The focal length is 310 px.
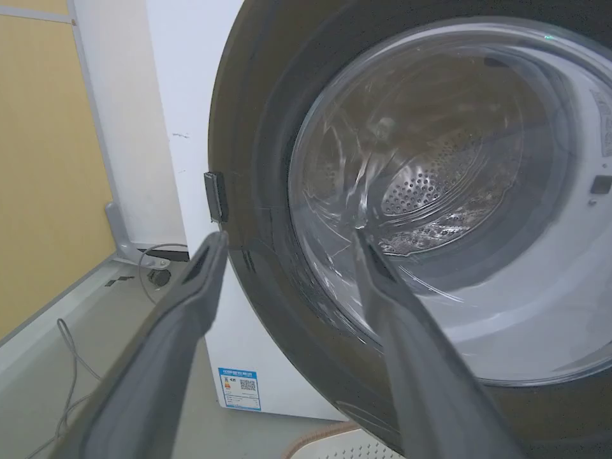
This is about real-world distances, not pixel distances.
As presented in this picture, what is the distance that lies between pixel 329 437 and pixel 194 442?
289mm

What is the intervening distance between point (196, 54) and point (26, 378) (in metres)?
0.835

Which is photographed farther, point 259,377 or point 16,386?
point 16,386

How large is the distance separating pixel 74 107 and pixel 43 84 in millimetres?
96

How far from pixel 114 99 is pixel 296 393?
907 millimetres

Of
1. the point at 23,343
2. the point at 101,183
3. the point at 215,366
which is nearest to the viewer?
the point at 215,366

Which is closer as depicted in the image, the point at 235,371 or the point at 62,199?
the point at 235,371

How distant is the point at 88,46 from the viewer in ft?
2.637

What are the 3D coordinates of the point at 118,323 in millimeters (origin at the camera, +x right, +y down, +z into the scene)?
(-519, 260, 838)

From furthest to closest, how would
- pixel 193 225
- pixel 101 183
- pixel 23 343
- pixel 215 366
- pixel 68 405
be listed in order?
pixel 101 183
pixel 23 343
pixel 68 405
pixel 215 366
pixel 193 225

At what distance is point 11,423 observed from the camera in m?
0.583

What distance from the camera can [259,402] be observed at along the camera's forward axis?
565 mm

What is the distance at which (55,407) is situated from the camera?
61.7 centimetres

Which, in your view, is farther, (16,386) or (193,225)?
(16,386)

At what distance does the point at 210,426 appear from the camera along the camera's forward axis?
1.922 ft

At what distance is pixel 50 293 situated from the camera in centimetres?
79.4

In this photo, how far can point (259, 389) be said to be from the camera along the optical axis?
54.8 centimetres

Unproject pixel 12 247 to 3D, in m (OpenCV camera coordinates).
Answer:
(-0.693, 0.044, 0.689)

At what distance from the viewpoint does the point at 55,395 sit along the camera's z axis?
64.2cm

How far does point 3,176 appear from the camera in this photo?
0.654 meters

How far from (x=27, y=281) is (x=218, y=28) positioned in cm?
80.8

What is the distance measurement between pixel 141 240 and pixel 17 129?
0.491 metres

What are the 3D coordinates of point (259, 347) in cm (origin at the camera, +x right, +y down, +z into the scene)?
(-7.7, 18.8, 49.9)
